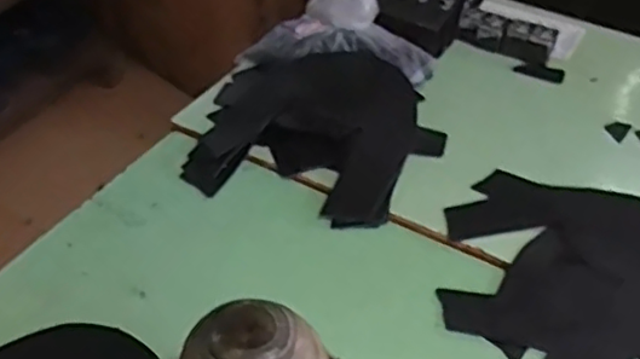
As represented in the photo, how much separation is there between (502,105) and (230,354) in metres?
0.585

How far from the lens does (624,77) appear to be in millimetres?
968

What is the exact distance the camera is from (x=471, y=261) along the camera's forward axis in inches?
28.17

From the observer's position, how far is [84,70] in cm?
201.8

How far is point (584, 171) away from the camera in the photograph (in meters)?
0.828

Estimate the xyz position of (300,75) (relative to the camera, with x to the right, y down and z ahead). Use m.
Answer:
(-0.024, -0.126, 0.888)

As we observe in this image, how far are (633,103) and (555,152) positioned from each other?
15.8 centimetres

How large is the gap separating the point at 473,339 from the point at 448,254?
0.101m

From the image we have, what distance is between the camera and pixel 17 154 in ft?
6.228

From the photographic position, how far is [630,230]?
28.50 inches

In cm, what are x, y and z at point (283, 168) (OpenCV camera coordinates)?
(-4.0, -1.2, 81.2)

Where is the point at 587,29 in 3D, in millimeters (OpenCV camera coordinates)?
(380, -213, 1046)

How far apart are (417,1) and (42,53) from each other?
128.3 cm

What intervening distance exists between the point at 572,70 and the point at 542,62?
1.65 inches

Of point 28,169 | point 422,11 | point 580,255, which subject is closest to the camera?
point 580,255

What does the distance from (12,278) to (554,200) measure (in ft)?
1.784

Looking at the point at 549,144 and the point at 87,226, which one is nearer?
the point at 87,226

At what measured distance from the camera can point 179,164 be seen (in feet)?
2.662

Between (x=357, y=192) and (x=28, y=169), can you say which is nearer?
(x=357, y=192)

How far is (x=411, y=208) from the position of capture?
2.514 feet

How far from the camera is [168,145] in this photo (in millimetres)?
831

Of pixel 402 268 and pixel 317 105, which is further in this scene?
pixel 317 105

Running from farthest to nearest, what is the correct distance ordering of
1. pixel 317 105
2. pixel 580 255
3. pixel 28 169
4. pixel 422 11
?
pixel 28 169, pixel 422 11, pixel 317 105, pixel 580 255
